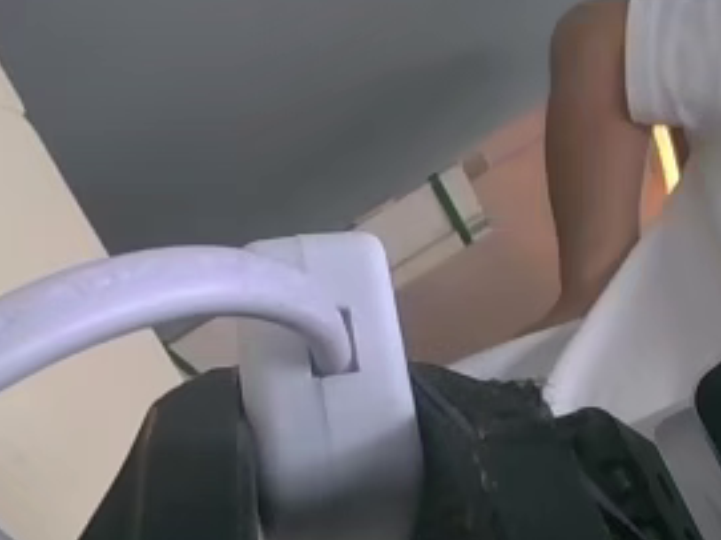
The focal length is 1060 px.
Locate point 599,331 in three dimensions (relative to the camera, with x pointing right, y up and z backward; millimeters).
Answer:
(181, -48, -829)

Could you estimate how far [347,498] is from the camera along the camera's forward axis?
0.088 meters

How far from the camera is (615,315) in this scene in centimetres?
83.0

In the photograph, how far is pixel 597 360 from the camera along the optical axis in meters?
0.821

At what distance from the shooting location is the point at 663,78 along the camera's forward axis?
85.4 cm

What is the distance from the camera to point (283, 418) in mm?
86

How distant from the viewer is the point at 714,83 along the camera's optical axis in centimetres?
84.6

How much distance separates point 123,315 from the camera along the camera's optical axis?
72 millimetres

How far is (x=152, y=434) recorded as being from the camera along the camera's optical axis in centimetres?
7.8

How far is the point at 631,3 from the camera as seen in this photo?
851 mm

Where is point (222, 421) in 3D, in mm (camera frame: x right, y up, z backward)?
(-11, -12, -82)

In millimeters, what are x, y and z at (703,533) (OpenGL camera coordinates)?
(56, -43, -177)
